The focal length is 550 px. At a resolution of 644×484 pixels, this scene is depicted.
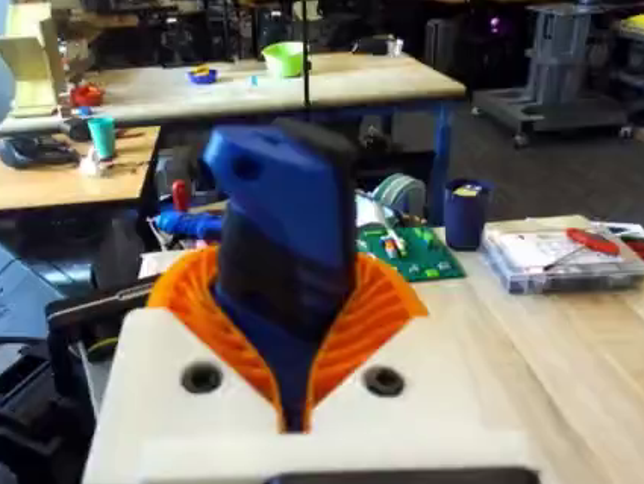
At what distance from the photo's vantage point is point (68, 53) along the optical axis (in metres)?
2.580

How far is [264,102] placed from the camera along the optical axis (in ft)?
6.969

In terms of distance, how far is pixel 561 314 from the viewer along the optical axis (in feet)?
2.507

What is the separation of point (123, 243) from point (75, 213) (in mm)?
381

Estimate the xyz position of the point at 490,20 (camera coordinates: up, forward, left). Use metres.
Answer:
(1.759, 4.466, -1.325)

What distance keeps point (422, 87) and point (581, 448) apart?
6.171 feet

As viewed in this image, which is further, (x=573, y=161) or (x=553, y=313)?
(x=573, y=161)

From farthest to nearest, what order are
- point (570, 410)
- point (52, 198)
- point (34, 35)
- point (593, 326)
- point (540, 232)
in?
point (34, 35), point (52, 198), point (540, 232), point (593, 326), point (570, 410)

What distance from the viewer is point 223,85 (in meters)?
2.362

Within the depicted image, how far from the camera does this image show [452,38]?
4.452 m

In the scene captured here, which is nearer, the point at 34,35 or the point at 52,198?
the point at 52,198

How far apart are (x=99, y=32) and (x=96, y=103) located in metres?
1.969

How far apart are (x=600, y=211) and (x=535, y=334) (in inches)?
96.73

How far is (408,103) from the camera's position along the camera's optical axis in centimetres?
221.2

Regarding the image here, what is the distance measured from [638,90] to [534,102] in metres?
0.777

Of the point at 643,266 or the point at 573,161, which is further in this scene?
the point at 573,161

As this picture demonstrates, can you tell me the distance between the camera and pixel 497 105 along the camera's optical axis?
13.264 ft

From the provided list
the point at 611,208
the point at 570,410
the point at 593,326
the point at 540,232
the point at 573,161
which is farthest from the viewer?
the point at 573,161

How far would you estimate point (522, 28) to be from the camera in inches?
175.99

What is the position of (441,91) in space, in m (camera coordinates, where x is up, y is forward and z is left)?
(0.593, 2.213, -0.468)

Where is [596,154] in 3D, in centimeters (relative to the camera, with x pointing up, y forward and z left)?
(54.7, 356.1, -168.6)

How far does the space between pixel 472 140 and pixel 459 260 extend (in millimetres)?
3167

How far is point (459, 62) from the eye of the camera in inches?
181.25
